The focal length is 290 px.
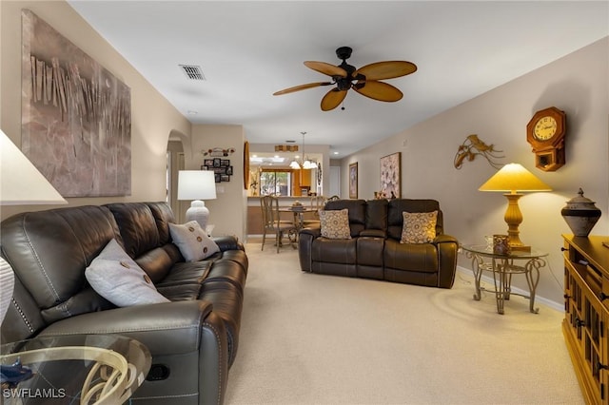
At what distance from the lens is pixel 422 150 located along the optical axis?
5207mm

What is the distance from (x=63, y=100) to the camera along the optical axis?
1872mm

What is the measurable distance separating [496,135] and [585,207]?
63.0 inches

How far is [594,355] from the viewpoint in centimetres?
150

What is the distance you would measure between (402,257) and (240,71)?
9.07 ft

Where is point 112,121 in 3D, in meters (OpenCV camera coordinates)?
(-1.62, -0.69, 2.48)

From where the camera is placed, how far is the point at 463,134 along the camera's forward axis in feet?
13.4

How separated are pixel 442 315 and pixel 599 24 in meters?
2.59

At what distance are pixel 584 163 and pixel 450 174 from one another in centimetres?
184

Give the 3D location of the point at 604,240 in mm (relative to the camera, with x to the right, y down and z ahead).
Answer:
(2025, 254, 1984)

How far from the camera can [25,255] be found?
1.24 meters

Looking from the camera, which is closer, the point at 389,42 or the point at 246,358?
the point at 246,358

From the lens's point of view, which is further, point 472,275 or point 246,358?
point 472,275

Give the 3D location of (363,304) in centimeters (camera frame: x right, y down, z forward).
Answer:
(58, 101, 291)

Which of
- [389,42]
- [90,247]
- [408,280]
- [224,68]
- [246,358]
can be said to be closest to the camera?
[90,247]

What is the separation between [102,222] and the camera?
5.95ft

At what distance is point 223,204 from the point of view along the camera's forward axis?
5.32m

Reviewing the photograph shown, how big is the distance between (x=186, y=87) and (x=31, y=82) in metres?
1.96

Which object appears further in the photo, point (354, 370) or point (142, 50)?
point (142, 50)

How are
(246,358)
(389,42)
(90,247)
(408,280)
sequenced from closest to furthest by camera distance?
(90,247), (246,358), (389,42), (408,280)

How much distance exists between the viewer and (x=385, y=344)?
2137 mm

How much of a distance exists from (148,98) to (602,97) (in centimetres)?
434

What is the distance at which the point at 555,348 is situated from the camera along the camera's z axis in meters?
2.08
